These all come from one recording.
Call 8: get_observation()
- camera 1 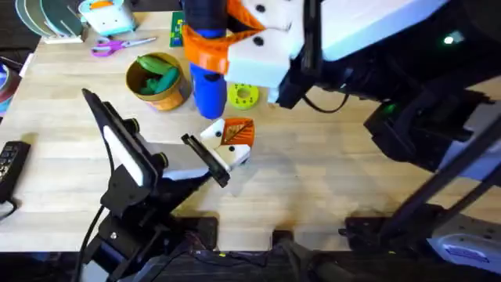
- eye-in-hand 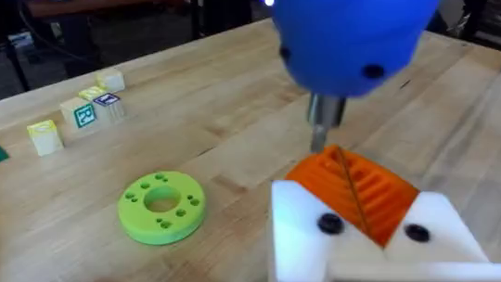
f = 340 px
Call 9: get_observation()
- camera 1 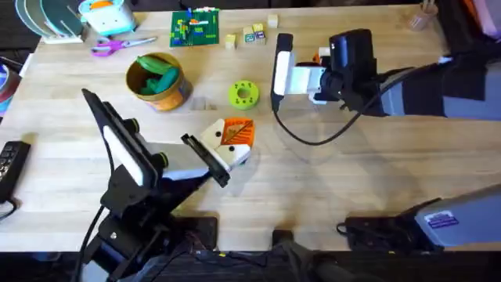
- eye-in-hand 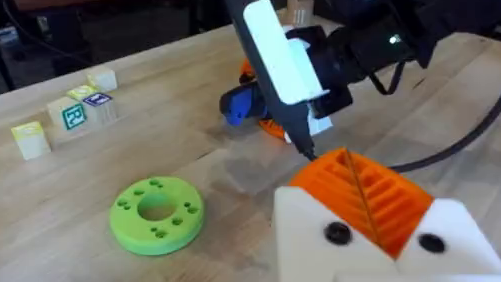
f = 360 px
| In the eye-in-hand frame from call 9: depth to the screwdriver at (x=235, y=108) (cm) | 48.0 |
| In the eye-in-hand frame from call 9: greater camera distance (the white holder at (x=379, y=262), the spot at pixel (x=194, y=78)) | spot at pixel (x=194, y=78) |
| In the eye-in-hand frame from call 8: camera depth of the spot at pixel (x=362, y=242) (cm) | 10.8 |
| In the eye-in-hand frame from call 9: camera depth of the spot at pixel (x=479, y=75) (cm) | 67.6 |
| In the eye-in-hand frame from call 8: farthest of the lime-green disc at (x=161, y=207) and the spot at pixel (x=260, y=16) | spot at pixel (x=260, y=16) |
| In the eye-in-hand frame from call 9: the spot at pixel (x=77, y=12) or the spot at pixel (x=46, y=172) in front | spot at pixel (x=46, y=172) |
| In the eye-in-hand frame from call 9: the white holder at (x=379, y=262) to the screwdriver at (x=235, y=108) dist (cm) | 38.7 |
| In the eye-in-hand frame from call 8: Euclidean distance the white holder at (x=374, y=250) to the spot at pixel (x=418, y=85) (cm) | 62.2 |
